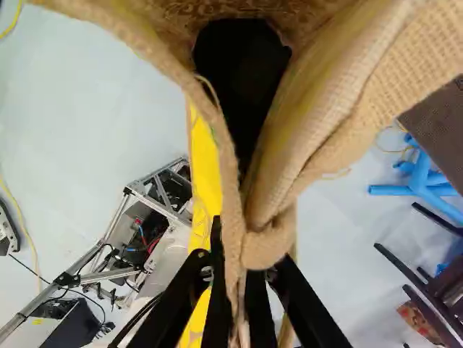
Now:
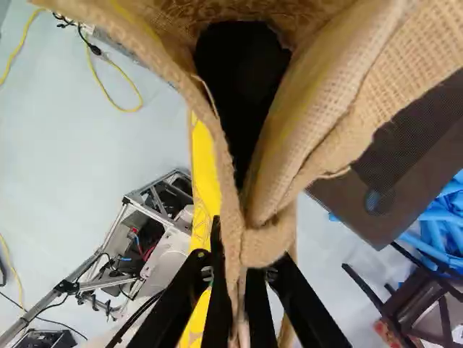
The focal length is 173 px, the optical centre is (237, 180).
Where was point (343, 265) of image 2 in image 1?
[376, 245]
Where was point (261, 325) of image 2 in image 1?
on the gripper
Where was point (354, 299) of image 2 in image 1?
[382, 281]
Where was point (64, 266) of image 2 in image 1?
[80, 233]
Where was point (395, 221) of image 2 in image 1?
out of view
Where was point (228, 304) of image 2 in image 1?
on the gripper
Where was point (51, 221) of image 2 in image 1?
[67, 185]
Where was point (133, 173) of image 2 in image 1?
[153, 133]
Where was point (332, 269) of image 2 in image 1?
[363, 248]
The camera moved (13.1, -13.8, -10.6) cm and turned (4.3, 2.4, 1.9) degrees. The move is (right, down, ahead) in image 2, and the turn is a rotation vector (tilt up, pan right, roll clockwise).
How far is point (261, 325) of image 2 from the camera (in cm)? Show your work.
Match in image 1: it moves with the camera, so can't triangulate
Depth ≈ 8.3 cm
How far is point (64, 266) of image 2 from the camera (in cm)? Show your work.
Match in image 1: (80, 233)
Lens distortion: too large to triangulate
Depth ≈ 132.9 cm
